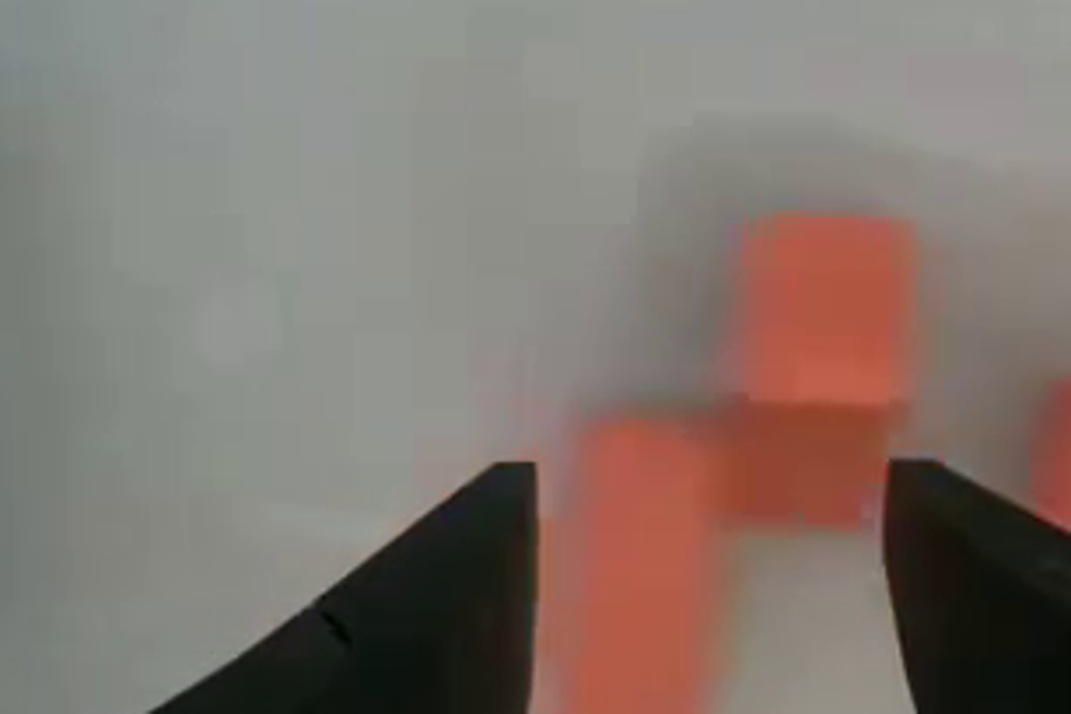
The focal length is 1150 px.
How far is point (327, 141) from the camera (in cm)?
22.6
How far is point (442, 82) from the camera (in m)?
0.220
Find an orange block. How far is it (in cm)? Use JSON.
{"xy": [642, 631], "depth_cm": 21.1}
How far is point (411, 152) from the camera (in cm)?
22.3
